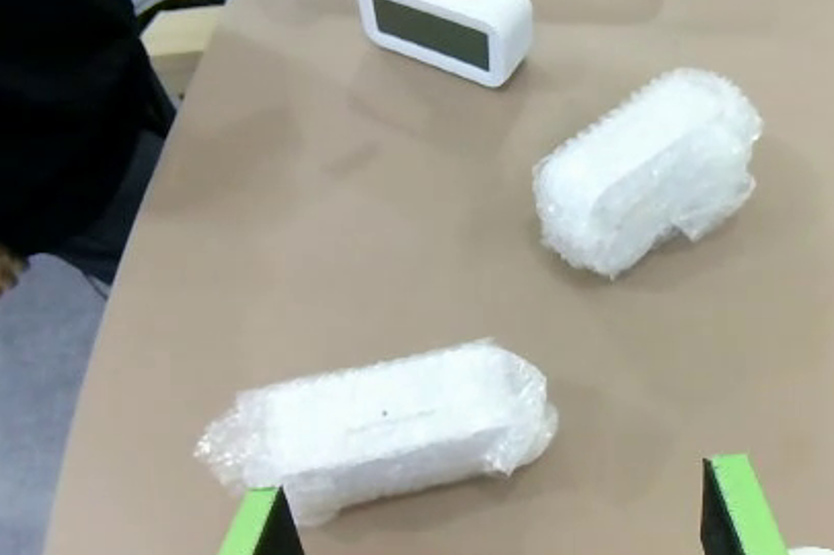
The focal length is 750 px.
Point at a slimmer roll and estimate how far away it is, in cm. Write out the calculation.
Location: (376, 430)
Endpoints: (215, 475), (544, 392)
Size in the image = sqrt((544 - 215)^2 + (475 - 392)^2) = 339 px
Real size: about 17.3 cm
Depth = focal length * real size / size in the image = 750 * 17.3 / 339 = 38.3 cm
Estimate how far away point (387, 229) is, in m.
0.52
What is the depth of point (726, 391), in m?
0.45
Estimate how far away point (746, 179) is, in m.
0.46
